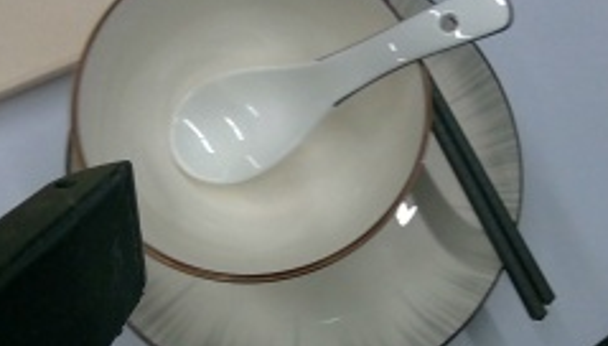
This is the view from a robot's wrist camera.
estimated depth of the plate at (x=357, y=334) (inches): 8.9
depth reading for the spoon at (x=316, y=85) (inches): 8.0
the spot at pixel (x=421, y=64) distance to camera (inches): 7.3
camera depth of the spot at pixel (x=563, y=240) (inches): 10.2
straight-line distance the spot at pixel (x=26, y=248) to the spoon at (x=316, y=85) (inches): 5.8
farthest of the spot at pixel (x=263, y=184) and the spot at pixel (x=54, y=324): spot at pixel (x=263, y=184)
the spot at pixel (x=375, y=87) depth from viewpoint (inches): 8.6
